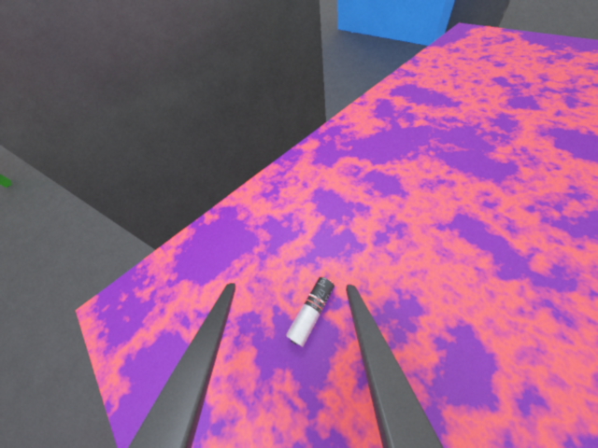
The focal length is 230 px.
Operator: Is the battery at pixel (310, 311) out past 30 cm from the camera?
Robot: nope
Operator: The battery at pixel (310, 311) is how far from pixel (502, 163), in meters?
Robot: approx. 0.239 m
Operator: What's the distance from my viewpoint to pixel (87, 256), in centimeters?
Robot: approx. 106.0 cm
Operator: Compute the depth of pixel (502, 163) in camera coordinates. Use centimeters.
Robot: approx. 23.0 cm
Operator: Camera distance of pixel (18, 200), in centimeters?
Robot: approx. 137.6 cm
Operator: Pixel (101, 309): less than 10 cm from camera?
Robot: nope
